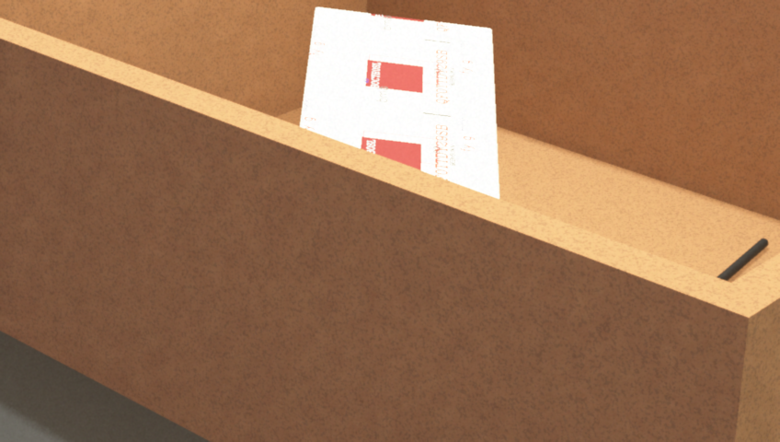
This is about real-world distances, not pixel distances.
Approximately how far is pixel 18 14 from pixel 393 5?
0.714 feet

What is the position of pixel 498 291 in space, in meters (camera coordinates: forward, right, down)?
(0.505, 0.030, 0.020)

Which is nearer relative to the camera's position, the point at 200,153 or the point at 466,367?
the point at 466,367

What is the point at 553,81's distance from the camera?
0.843 m

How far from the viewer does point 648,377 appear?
1.568ft

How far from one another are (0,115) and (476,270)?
0.711ft

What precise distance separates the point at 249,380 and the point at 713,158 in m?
0.287

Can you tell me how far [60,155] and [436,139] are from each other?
130mm

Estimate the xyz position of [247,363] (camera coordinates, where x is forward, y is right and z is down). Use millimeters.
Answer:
(591, -46, 46)

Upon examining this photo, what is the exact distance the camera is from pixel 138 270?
0.616 meters

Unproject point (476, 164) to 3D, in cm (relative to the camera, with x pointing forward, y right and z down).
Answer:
(61.1, 2.9, -1.9)

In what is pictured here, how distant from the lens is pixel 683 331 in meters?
0.465

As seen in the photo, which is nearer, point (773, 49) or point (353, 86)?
point (353, 86)

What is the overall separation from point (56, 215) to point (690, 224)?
11.11 inches

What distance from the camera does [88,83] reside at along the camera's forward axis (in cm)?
60.2

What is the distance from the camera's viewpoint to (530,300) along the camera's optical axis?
498mm

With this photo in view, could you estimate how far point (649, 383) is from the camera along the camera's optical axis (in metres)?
0.478

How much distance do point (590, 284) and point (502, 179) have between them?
1.109ft

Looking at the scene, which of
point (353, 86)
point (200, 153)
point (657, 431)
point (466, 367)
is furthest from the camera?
point (353, 86)

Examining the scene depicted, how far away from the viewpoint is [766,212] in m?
0.785

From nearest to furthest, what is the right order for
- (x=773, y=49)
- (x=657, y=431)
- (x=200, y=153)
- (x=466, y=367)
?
1. (x=657, y=431)
2. (x=466, y=367)
3. (x=200, y=153)
4. (x=773, y=49)

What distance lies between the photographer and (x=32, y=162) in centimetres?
63.8

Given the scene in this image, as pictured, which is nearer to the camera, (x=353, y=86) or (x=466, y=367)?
(x=466, y=367)
